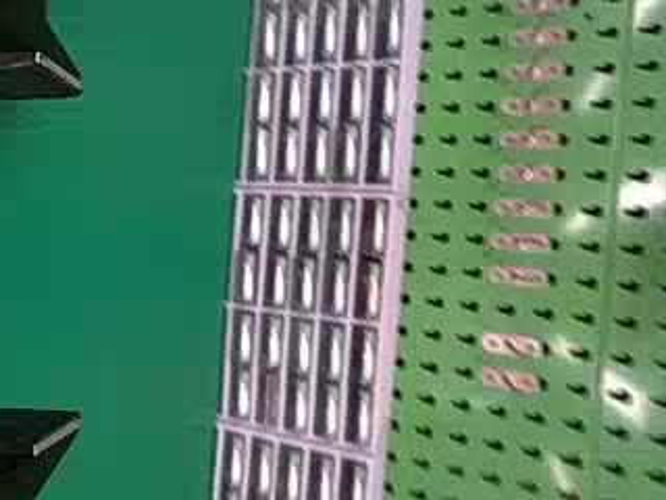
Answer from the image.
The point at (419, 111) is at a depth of 0.72m.
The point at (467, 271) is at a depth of 0.69m.
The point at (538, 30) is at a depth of 0.68m.
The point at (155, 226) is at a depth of 0.47m.
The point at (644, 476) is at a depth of 0.63m.
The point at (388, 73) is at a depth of 0.58m.
